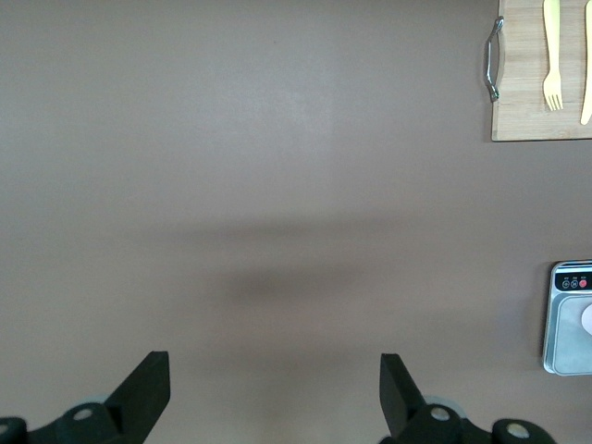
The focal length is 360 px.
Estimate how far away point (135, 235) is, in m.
0.568
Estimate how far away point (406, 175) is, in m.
0.566
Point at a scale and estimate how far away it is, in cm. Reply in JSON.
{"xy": [568, 319], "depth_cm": 59.1}
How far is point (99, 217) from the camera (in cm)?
56.1
